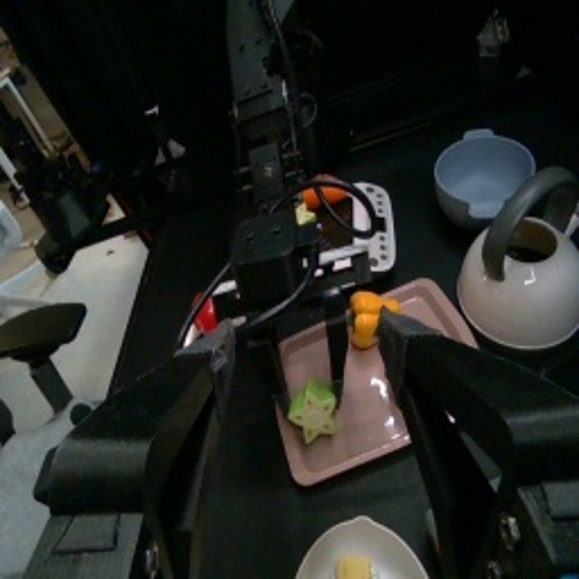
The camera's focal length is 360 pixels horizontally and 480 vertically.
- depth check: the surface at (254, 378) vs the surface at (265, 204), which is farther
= surface at (254, 378)
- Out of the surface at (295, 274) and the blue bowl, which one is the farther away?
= blue bowl
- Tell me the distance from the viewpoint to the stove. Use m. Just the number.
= Can't see any stove.
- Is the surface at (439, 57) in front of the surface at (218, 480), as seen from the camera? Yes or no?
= No.
